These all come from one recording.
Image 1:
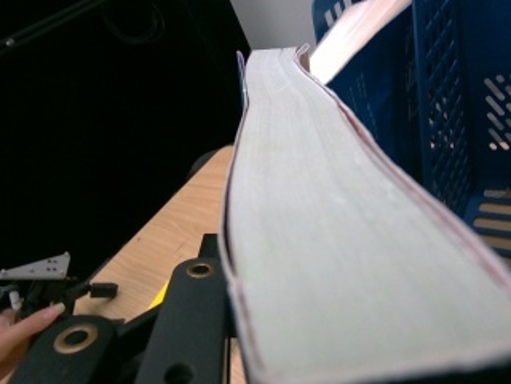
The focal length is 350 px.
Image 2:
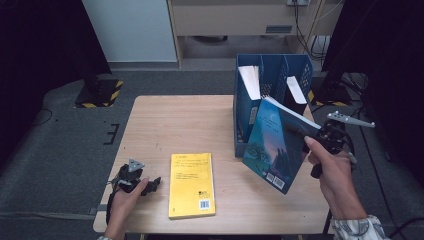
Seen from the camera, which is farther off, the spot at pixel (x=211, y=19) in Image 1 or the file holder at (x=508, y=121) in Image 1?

spot at pixel (x=211, y=19) in Image 1

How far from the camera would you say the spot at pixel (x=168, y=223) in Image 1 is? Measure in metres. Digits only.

0.666

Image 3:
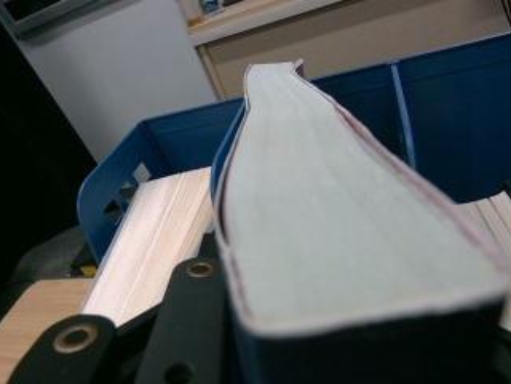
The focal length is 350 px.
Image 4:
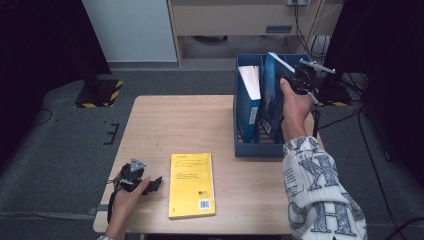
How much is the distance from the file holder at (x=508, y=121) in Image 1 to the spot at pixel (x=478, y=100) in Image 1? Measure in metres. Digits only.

0.036

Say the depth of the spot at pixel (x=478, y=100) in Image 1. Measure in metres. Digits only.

0.343

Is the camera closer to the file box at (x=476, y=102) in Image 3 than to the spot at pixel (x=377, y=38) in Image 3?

yes

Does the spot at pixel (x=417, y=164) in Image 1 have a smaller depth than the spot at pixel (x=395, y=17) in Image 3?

yes

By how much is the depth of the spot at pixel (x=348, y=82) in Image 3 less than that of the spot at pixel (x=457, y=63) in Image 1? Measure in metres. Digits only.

0.124

